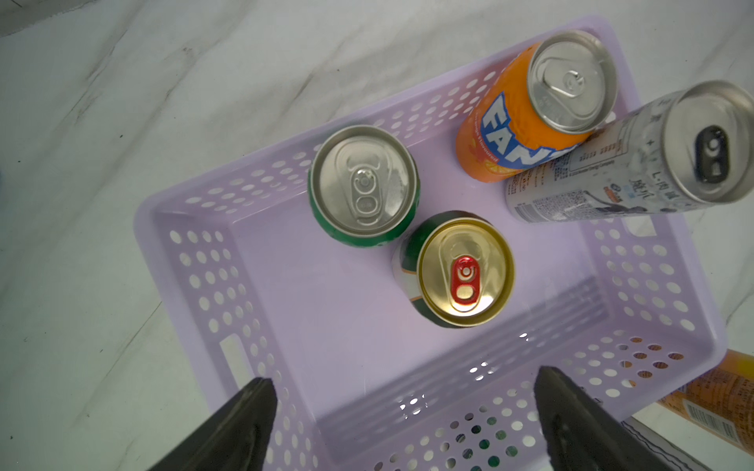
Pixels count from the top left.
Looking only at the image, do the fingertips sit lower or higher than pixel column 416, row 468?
In the image, the fingertips appear higher than pixel column 416, row 468.

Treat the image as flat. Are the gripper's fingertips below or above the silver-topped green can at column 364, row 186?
In the image, the gripper's fingertips are below the silver-topped green can at column 364, row 186.

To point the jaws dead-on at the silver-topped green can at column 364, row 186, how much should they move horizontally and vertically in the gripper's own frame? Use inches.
It's 0.5 inches to the left and 1.9 inches up in the gripper's frame.

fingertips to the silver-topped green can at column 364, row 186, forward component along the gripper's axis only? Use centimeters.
Around 6.6 centimeters to go.

